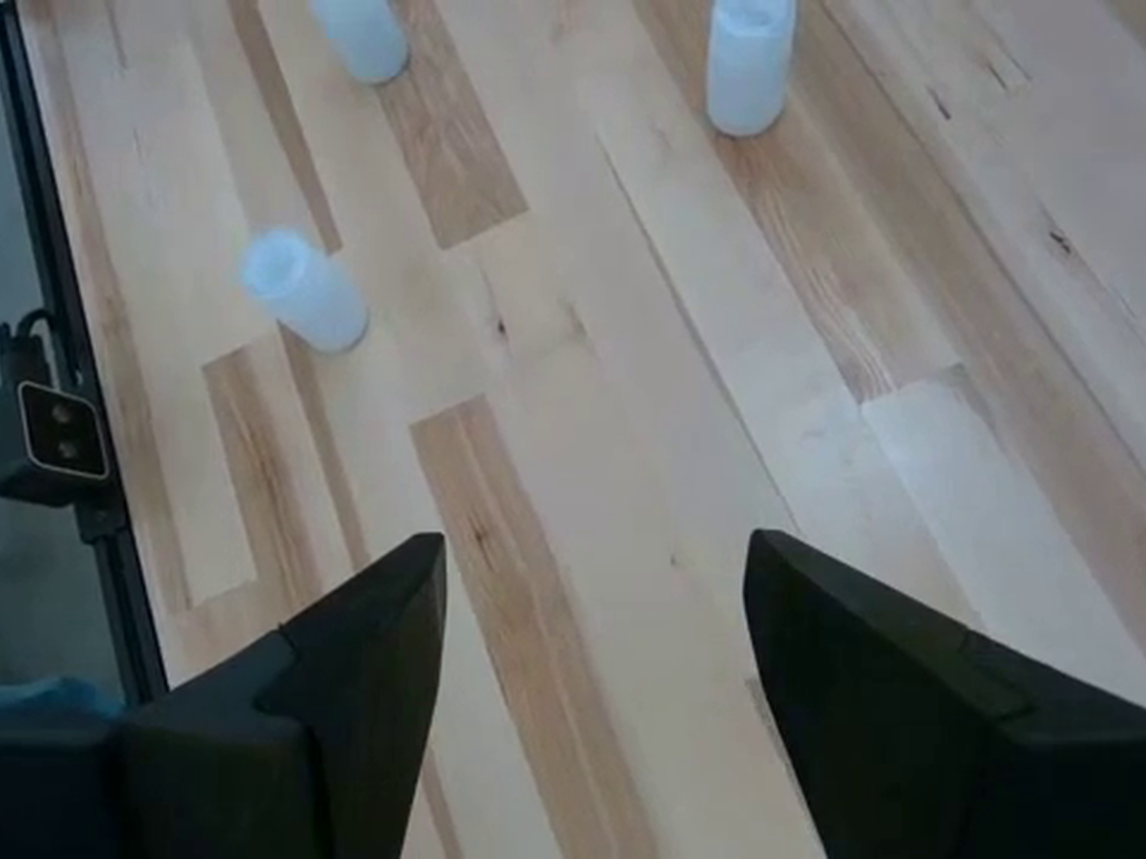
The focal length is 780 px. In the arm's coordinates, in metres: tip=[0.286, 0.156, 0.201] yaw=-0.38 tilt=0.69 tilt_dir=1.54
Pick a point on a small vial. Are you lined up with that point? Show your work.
Small vial: at (383, 51)
Spot straight below the gripper: (696, 629)
Error right in the picture: about -0.135 m
Error up in the picture: about 0.280 m
Picture right, in the arm's axes = (cos(yaw), sin(yaw)) = (cos(-0.38), sin(-0.38)) = (0.929, -0.371)
Picture up, in the arm's axes = (-sin(yaw), cos(yaw)) = (0.371, 0.929)
Move = error right * picture right + error up * picture up = -0.135 * (0.929, -0.371) + 0.280 * (0.371, 0.929) = (-0.022, 0.310) m
Target = tip + move = (0.286, 0.156) + (-0.022, 0.310) = (0.264, 0.466) m
Distance to move = sqrt((-0.022)^2 + 0.310^2) = 0.311 m
Lined up (within 0.02 m)? 0.311 >= 0.02, so no
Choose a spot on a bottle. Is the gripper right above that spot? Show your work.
Bottle: at (297, 282)
Spot straight below the gripper: (696, 629)
Error right in the picture: about -0.145 m
Error up in the picture: about 0.134 m
Picture right, in the arm's axes = (cos(yaw), sin(yaw)) = (cos(-0.38), sin(-0.38)) = (0.929, -0.371)
Picture up, in the arm's axes = (-sin(yaw), cos(yaw)) = (0.371, 0.929)
Move = error right * picture right + error up * picture up = -0.145 * (0.929, -0.371) + 0.134 * (0.371, 0.929) = (-0.085, 0.178) m
Target = tip + move = (0.286, 0.156) + (-0.085, 0.178) = (0.201, 0.334) m
Distance to move = sqrt((-0.085)^2 + 0.178^2) = 0.197 m
Lined up (within 0.02 m)? 0.197 >= 0.02, so no
